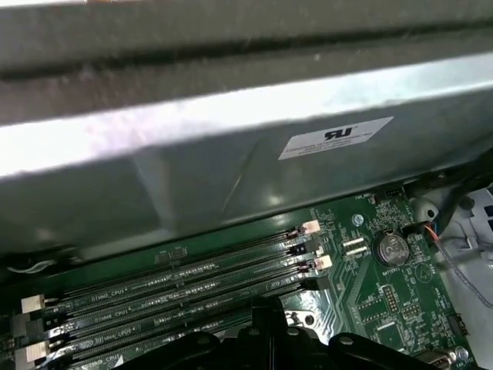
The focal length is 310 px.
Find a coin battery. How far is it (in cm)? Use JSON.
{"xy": [390, 248], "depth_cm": 19.0}
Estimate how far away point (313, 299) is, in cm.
17.8
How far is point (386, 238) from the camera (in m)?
0.192
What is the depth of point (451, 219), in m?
0.235
